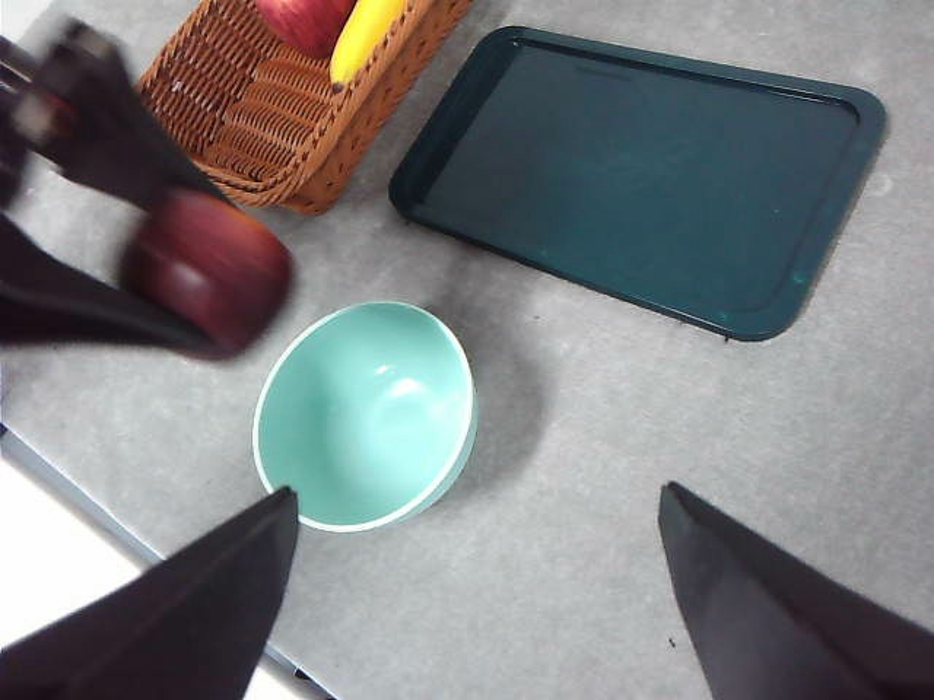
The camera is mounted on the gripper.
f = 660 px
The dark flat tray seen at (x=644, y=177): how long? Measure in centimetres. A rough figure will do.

about 27 cm

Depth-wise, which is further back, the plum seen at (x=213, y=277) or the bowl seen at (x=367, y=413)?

the bowl

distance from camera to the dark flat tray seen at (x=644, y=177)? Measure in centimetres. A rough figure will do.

about 39 cm

